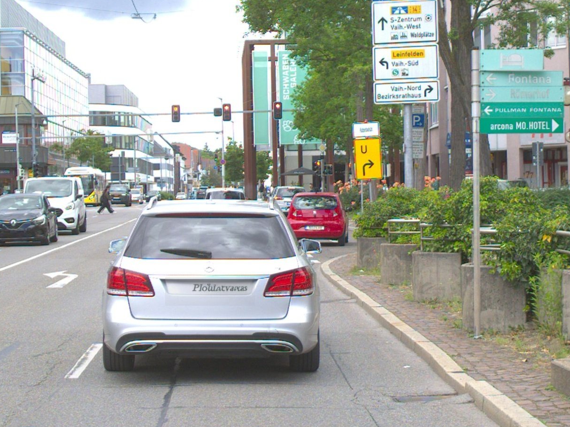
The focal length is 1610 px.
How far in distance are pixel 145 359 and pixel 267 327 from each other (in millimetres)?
981

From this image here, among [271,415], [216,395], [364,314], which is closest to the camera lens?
[271,415]

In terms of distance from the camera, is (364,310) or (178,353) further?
(364,310)

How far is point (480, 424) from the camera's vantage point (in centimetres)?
1076

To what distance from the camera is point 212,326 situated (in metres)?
12.4

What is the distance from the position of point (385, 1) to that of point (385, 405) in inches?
1262

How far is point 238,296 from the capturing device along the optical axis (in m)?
12.5

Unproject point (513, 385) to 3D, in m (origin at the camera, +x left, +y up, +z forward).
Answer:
(-1.77, -1.33, 12.56)

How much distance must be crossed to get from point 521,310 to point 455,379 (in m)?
2.77

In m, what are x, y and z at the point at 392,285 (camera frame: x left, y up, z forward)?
(-1.66, -1.10, 24.82)

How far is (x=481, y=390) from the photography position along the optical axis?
12.0 metres

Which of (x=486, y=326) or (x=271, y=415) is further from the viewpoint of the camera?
(x=486, y=326)

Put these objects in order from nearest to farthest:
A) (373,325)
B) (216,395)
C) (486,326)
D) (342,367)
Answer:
(216,395)
(342,367)
(486,326)
(373,325)

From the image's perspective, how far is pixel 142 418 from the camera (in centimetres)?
1101

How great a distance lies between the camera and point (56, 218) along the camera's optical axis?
43675 millimetres

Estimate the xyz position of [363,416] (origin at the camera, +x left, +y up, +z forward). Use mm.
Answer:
(-544, -1399, 11158)

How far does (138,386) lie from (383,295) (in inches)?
378

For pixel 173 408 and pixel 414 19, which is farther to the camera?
pixel 414 19

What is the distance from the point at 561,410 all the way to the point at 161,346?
3264mm

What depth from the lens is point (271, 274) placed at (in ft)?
41.1

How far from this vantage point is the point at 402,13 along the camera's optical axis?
3656 cm

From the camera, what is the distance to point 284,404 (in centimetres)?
1185

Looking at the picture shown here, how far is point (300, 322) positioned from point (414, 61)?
24489 mm
